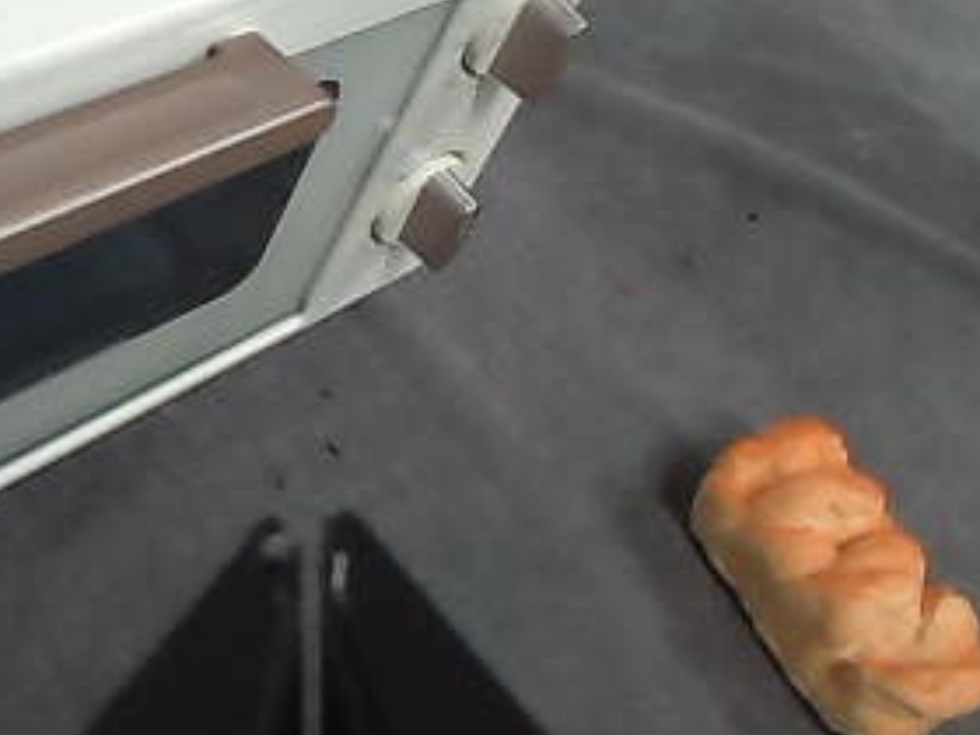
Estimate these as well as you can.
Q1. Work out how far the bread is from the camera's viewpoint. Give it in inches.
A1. Estimated at 19.6 inches.

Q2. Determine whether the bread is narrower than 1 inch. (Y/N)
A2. N.

